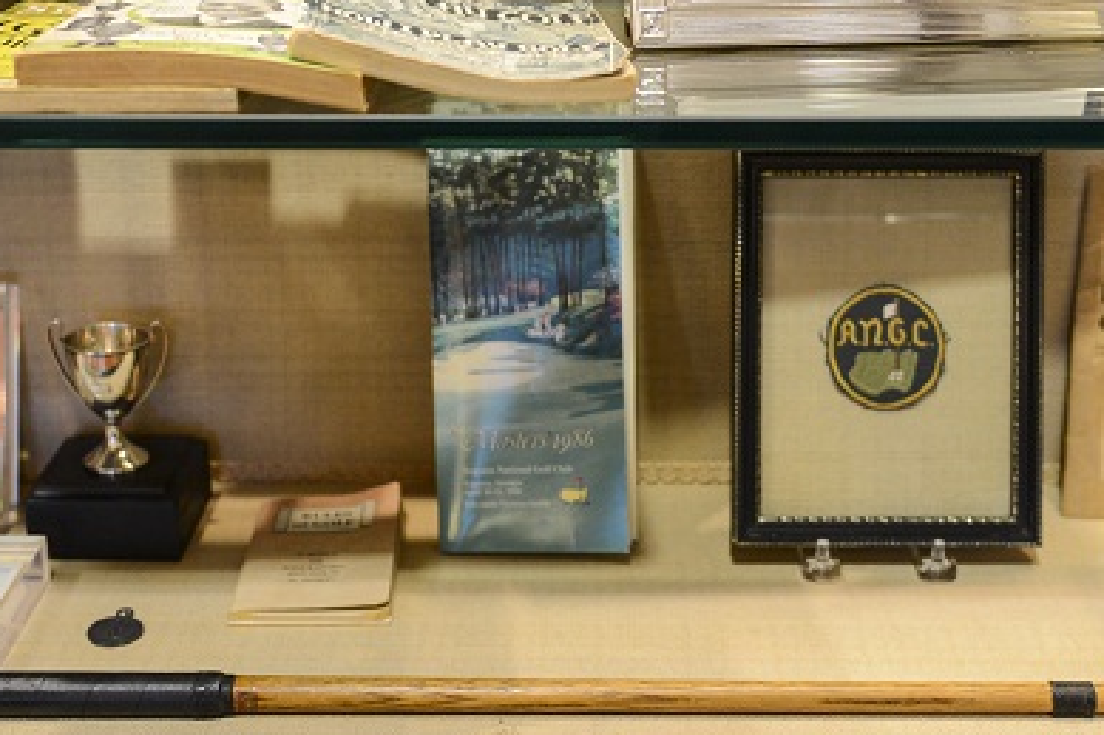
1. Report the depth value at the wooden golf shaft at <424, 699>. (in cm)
135.7 cm
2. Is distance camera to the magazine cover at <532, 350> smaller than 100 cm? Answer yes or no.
no
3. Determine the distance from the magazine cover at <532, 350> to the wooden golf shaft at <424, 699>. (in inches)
8.0 in
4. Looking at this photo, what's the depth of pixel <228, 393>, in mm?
1547 mm
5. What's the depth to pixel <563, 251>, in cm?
144.5 cm
